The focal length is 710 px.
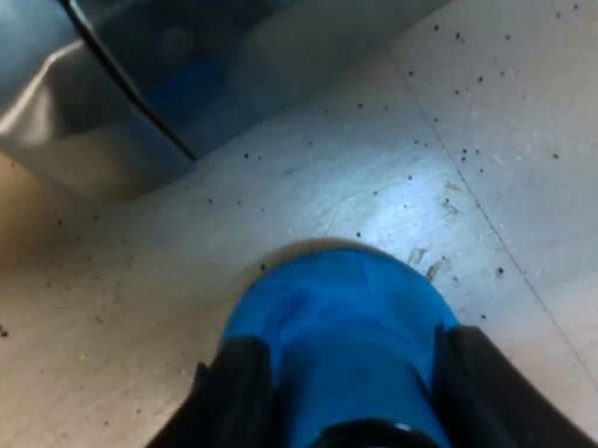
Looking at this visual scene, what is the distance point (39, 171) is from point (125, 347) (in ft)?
0.186

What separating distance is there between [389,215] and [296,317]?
0.034 m

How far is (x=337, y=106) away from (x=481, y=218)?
1.54 inches

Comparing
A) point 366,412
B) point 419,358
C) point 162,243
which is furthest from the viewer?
point 162,243

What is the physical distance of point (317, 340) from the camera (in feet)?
0.392

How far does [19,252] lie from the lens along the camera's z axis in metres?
0.144

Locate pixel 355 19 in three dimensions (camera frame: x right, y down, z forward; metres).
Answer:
(0.009, -0.031, 0.110)

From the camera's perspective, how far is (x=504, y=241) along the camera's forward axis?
6.03 inches

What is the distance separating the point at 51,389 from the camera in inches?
5.78

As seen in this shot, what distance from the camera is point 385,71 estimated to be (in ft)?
0.485

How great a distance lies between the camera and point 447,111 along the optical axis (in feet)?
0.491

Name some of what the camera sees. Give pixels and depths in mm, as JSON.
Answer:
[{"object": "wooden table", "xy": [531, 111], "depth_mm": 152}, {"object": "blue tamper", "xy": [336, 335], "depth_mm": 119}]

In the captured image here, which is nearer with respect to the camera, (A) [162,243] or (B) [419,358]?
(B) [419,358]

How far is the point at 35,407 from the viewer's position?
0.147m

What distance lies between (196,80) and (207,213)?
0.052 m

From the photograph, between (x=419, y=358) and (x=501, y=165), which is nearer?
(x=419, y=358)

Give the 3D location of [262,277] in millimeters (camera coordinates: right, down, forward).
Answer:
(-7, 11, 146)

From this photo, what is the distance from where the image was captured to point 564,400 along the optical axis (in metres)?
0.158
